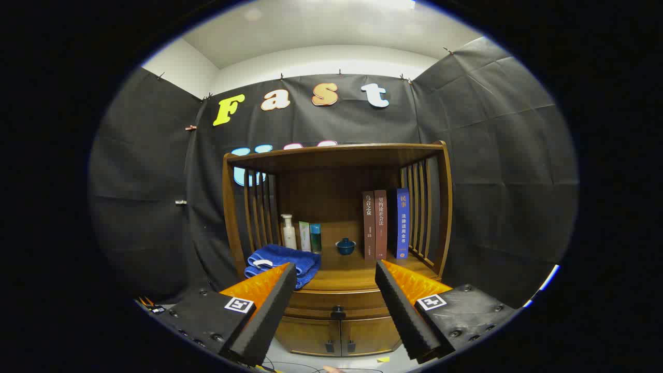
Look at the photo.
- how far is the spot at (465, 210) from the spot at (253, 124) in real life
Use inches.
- 62.2 in.
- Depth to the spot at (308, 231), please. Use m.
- 0.602 m.
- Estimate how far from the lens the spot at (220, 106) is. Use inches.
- 41.9 in.
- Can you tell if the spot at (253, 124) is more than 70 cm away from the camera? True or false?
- True.
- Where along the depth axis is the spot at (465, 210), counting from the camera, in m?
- 0.744 m.
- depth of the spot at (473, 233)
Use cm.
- 67.9 cm.
